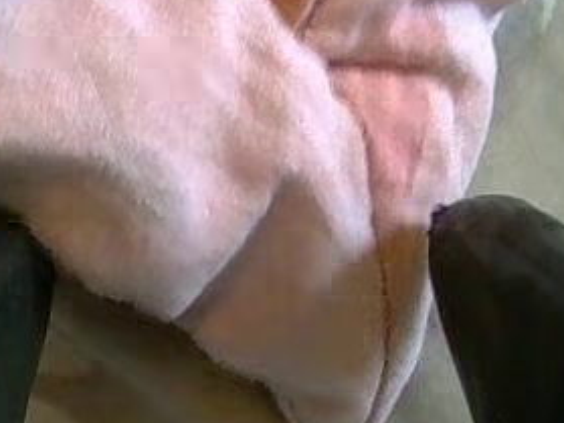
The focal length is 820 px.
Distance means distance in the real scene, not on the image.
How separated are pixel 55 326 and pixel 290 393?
1.29 inches

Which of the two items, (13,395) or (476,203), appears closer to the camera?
(13,395)

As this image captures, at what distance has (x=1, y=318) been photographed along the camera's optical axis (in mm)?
74

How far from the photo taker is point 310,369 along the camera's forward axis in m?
0.100

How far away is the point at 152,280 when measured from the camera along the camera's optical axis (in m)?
0.082

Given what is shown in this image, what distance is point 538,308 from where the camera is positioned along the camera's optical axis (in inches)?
3.20

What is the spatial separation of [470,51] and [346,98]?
21 millimetres

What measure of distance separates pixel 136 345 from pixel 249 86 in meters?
0.040

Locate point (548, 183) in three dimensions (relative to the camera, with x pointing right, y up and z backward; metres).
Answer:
(0.041, 0.005, -0.133)

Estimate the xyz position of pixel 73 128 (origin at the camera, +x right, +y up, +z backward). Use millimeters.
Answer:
(-21, 8, -77)

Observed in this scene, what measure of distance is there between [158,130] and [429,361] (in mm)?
59

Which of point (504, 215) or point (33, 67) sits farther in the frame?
point (504, 215)

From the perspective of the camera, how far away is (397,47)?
102 mm

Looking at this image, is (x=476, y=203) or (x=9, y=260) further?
(x=476, y=203)

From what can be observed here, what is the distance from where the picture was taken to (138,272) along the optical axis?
0.268 ft

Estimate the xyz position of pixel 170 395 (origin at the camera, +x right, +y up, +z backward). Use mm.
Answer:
(-15, -25, -109)

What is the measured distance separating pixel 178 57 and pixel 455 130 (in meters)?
0.042

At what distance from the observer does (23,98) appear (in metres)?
0.075

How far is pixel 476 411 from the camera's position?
10.2 cm

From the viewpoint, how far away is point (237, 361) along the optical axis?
0.099 m

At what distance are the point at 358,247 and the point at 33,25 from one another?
45mm
